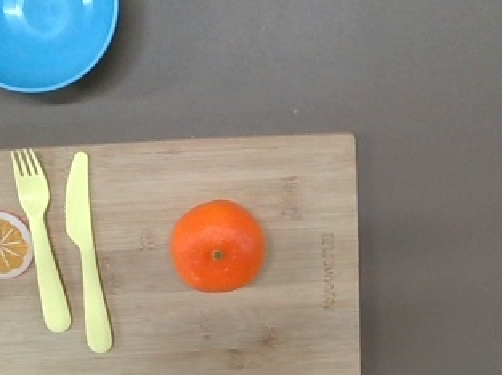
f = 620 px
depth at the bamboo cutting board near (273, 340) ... 548 mm
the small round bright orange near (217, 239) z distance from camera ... 474 mm
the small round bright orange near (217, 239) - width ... 73 mm
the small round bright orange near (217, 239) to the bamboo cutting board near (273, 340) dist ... 125 mm
